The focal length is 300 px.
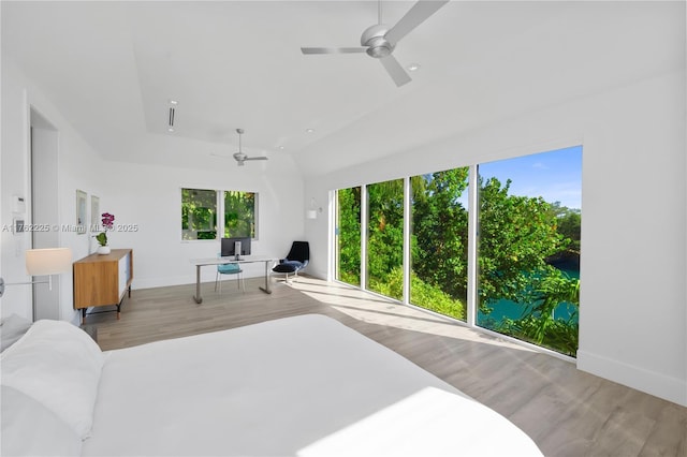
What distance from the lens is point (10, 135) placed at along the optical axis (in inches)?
83.0

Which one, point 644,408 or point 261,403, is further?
point 644,408

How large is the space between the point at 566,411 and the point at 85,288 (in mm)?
5250

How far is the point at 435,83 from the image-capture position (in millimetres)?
3330

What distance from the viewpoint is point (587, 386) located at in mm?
2537

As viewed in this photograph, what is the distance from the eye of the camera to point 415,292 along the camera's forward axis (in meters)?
4.87

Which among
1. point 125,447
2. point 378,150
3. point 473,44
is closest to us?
point 125,447

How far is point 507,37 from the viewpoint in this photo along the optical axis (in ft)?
8.11

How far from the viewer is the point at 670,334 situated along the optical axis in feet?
7.86

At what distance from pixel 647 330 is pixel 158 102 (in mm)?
5762

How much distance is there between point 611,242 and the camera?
2.72 metres

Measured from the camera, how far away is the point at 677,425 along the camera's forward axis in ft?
6.79

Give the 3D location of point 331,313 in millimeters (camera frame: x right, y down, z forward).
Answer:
(-186, 1285, 4488)

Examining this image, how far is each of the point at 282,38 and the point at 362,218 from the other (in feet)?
12.9

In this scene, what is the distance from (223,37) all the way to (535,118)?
10.3 feet

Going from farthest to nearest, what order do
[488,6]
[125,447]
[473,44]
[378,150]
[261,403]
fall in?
[378,150] → [473,44] → [488,6] → [261,403] → [125,447]

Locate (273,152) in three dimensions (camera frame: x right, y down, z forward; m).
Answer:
(-1.56, -1.67, 6.59)

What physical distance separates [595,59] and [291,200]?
21.1ft

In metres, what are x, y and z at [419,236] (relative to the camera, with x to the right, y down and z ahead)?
(1.23, 0.13, 4.85)

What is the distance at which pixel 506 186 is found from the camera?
3.67m

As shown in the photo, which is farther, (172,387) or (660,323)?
(660,323)

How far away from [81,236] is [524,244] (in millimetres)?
5834

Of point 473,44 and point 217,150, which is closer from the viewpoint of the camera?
point 473,44
